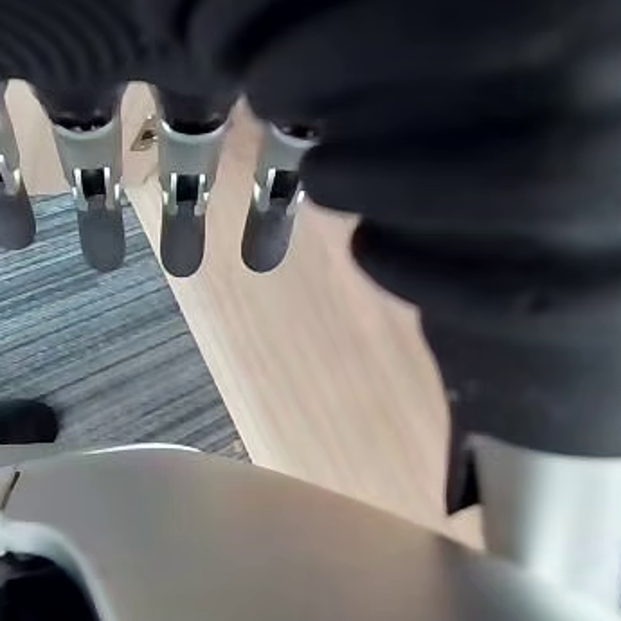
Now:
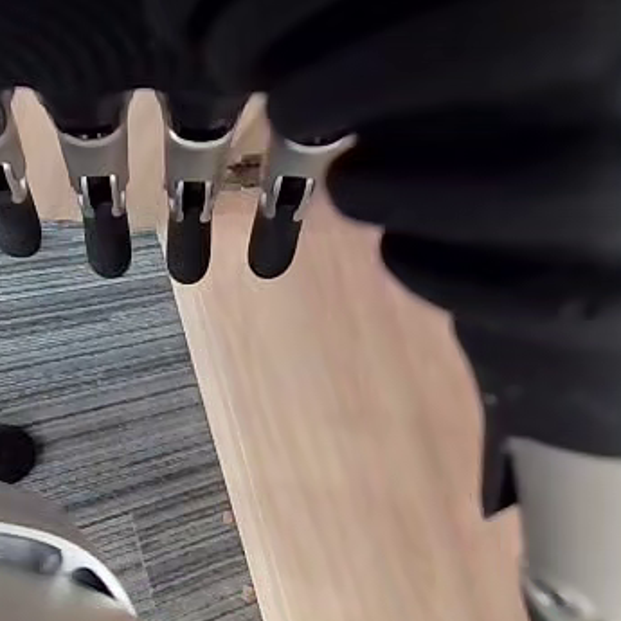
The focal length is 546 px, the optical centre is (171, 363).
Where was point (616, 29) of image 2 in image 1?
on the gripper
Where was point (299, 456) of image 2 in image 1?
[294, 379]
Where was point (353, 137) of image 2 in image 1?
on the gripper
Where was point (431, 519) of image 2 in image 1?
[416, 414]
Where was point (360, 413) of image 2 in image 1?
[343, 331]
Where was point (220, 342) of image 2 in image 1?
[207, 288]
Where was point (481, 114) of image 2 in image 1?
on the gripper
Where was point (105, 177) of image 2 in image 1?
on the gripper
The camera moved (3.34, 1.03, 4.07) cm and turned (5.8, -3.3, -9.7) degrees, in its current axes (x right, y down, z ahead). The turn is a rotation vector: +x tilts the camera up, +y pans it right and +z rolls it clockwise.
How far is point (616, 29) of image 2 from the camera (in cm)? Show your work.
Match in image 1: it moves with the camera, so can't triangulate
Depth by eye ≈ 3.4 cm
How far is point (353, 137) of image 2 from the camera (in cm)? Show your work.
Match in image 1: it moves with the camera, so can't triangulate
Depth by eye ≈ 5.4 cm
